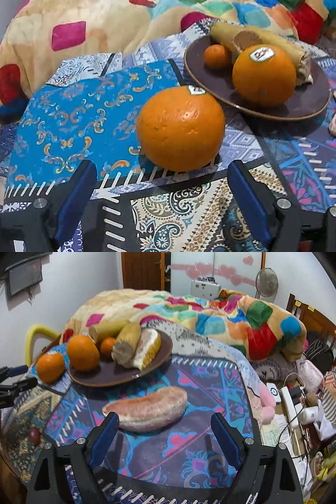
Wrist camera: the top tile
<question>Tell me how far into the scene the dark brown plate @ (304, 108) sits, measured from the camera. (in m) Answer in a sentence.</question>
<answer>From the lens, the dark brown plate @ (304, 108) is about 0.171 meters away.</answer>
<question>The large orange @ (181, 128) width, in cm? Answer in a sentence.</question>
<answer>A grasp on the large orange @ (181, 128) requires a jaw opening of about 6.2 centimeters.</answer>
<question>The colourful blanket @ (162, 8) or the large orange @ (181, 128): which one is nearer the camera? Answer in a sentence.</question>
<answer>Of the colourful blanket @ (162, 8) and the large orange @ (181, 128), nearest the camera position is the large orange.</answer>
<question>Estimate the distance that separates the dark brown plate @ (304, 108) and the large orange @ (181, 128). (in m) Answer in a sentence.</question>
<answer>The real-world distance between the dark brown plate @ (304, 108) and the large orange @ (181, 128) is approximately 0.149 meters.</answer>
